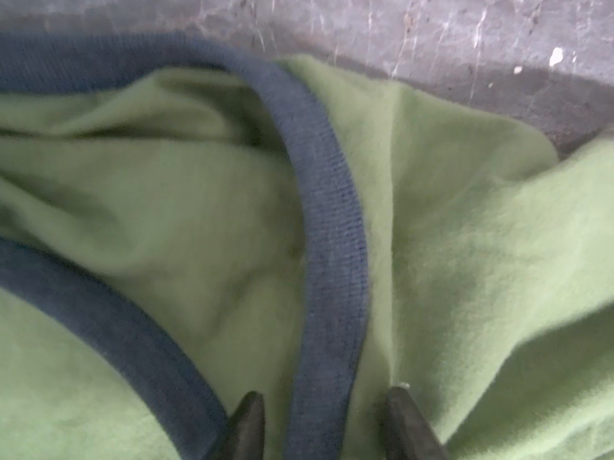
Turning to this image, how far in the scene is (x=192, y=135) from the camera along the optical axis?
0.106 m

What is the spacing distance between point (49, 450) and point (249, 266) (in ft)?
0.235

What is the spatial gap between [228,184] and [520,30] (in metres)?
0.116

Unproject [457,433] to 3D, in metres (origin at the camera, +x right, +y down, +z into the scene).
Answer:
(0.046, 0.057, 0.103)

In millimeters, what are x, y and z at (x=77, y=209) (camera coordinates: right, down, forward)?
(-65, -6, 102)

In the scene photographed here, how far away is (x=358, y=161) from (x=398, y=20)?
0.054m

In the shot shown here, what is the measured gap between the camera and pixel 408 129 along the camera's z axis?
0.108 m

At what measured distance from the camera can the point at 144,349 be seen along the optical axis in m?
0.100

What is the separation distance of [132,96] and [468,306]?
10.9cm

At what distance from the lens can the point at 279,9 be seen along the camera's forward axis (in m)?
0.110

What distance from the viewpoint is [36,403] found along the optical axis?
0.100 m

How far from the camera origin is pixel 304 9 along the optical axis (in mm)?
111

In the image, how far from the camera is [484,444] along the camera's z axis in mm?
101

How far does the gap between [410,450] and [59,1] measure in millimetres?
143

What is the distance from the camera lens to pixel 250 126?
0.355 feet

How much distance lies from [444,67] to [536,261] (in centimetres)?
6.8

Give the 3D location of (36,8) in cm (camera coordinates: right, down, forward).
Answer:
(-7.8, -6.0, 10.3)

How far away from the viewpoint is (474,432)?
4.02 inches
